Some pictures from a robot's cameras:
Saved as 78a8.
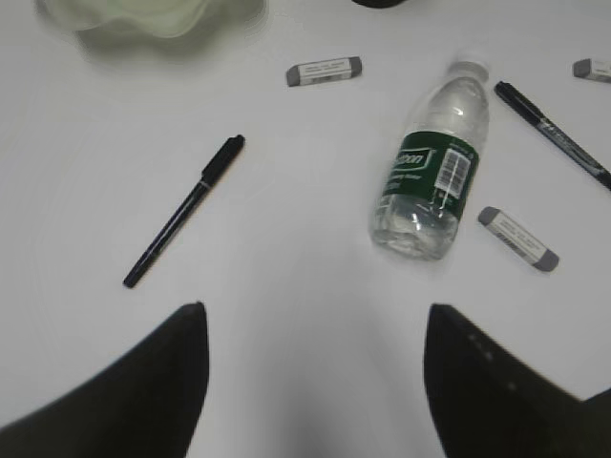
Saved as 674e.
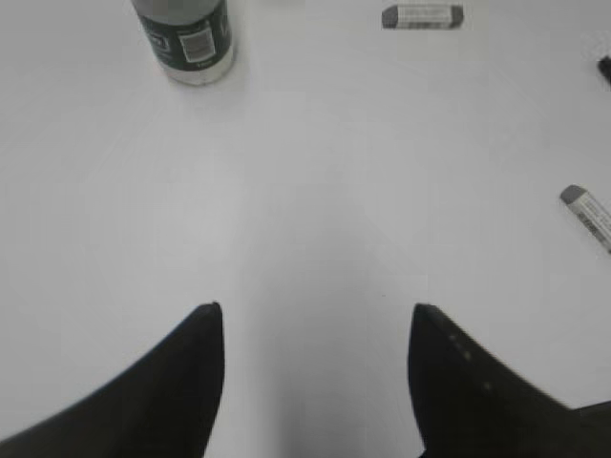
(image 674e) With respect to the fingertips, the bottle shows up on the left side of the frame.
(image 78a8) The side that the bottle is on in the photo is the right.
